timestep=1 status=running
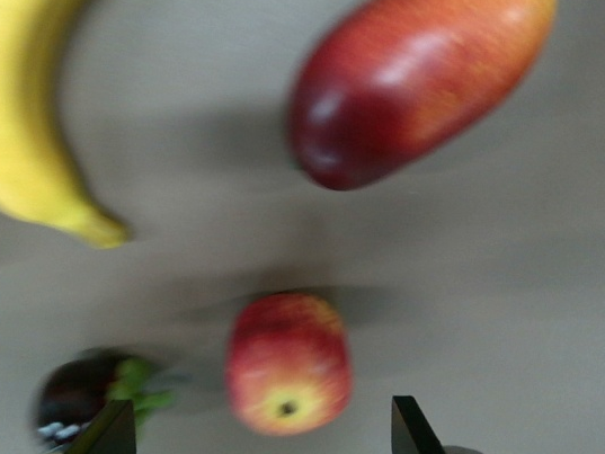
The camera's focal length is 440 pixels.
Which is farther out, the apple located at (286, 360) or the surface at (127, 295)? The surface at (127, 295)
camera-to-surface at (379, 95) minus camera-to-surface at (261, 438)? Roughly -155 millimeters
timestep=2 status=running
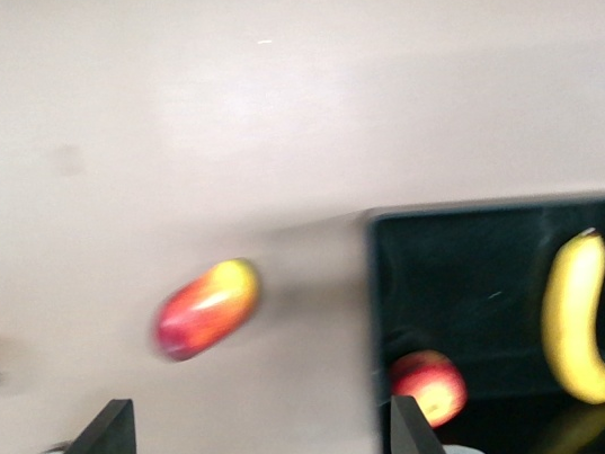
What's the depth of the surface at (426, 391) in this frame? Roughly 414 millimeters
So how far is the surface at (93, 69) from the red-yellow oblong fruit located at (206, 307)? Roughly 253 millimeters
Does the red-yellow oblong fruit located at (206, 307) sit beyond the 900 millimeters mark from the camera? No
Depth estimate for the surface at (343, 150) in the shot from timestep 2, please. Roughly 434 millimeters
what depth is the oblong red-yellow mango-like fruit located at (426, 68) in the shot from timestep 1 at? Roughly 149 millimeters
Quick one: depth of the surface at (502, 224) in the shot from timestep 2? Roughly 447 millimeters
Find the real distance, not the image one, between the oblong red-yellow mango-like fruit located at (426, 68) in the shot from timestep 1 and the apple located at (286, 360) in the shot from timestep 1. Roughly 141 millimeters
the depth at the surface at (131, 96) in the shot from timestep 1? Roughly 211 millimeters
